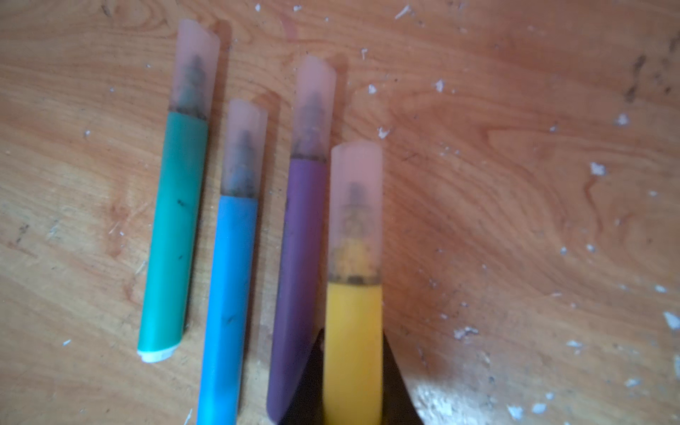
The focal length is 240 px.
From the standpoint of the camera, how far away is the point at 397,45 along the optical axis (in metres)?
0.10

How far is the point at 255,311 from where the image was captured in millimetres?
106

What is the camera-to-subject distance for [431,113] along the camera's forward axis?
96 mm

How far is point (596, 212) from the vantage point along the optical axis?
88mm

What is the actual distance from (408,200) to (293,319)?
6.3 centimetres

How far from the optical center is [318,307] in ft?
0.33

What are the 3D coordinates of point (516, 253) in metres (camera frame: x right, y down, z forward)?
(0.065, 0.018, 0.091)

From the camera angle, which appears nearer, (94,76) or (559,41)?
(559,41)

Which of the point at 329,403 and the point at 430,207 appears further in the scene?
the point at 430,207

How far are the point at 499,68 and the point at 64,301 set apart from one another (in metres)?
0.23

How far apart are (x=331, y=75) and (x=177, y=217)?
8.5cm

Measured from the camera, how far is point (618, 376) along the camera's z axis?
0.283 feet

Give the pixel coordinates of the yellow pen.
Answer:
[353, 360]

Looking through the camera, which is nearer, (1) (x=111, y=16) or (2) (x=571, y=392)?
(2) (x=571, y=392)

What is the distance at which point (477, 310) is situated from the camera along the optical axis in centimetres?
9.3

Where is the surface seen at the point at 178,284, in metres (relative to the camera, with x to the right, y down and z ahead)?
(-0.072, 0.032, 0.102)

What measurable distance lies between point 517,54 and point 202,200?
0.14 m

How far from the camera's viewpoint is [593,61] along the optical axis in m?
0.09
